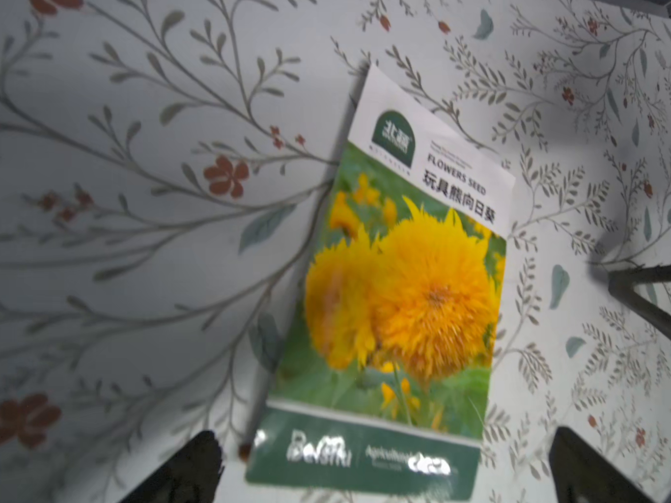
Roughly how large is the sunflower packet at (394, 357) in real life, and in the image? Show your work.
Actual size ≈ 17.5 cm
Opposite edges: (355, 490), (461, 136)
Size in the image = √((461 − 355)² + (490 − 136)²) = 370 px
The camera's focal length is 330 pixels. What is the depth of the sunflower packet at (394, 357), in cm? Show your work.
Depth = focal length × actual size / size in the image = 330 × 17.5 / 370 = 15.6 cm
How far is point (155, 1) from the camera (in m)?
0.123
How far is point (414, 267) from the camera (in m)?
0.166
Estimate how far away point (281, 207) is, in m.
0.137
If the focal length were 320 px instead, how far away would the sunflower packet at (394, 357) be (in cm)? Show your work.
Depth = focal length × actual size / size in the image = 320 × 17.5 / 370 = 15.1 cm
